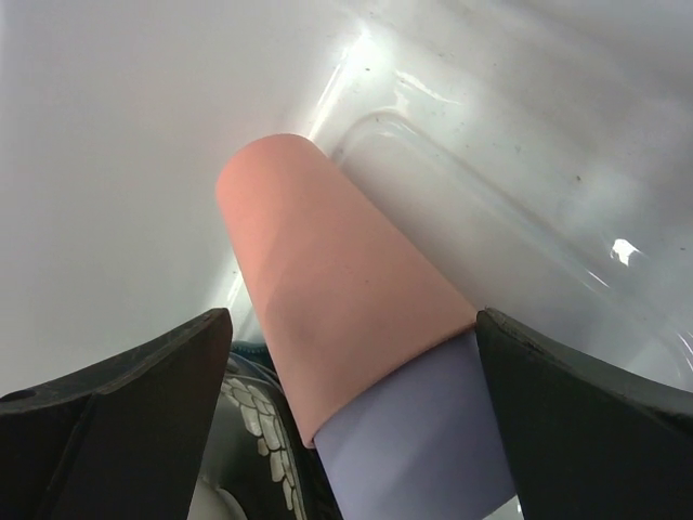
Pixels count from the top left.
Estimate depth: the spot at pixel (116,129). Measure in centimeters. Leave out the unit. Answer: 18.5
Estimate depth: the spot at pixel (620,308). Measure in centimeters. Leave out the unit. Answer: 15.5
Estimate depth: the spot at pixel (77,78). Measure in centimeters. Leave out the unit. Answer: 16.4
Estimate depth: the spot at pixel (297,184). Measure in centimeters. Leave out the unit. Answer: 18.0
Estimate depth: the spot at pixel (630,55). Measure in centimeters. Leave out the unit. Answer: 14.6
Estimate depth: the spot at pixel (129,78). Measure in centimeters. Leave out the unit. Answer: 17.4
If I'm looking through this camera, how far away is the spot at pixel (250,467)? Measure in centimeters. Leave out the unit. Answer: 22.5
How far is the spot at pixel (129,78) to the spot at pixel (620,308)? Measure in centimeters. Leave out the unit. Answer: 21.3
